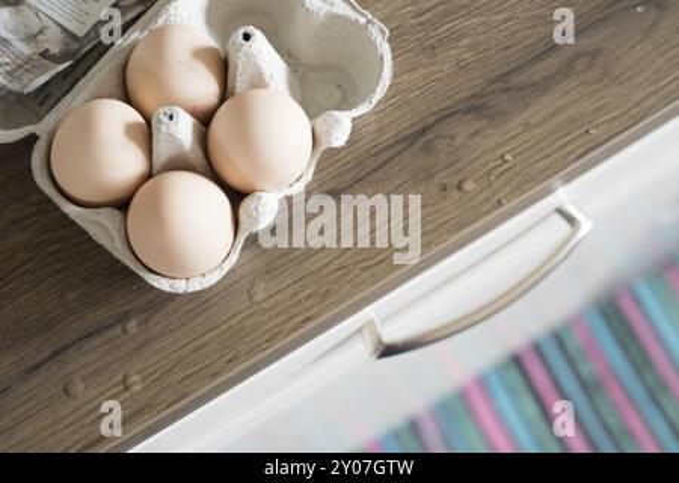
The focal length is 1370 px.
<question>How far away does the metal drawer handle sit from the point where this was shot in inches?</question>
<answer>About 26.2 inches.</answer>
<question>From end to end, how long is the metal drawer handle in inches?</question>
<answer>Approximately 4.8 inches.</answer>
<question>Can you estimate how wide the beige egg @ x=101, y=154 actually is in inches?</question>
<answer>Probably around 1.7 inches.</answer>
<question>What depth would a depth sensor at the camera report for the beige egg @ x=101, y=154 in inches?</question>
<answer>Approximately 22.5 inches.</answer>
<question>What is the direct line distance between the beige egg @ x=101, y=154 and the metal drawer handle @ x=492, y=307 in inches?</question>
<answer>Roughly 8.2 inches.</answer>
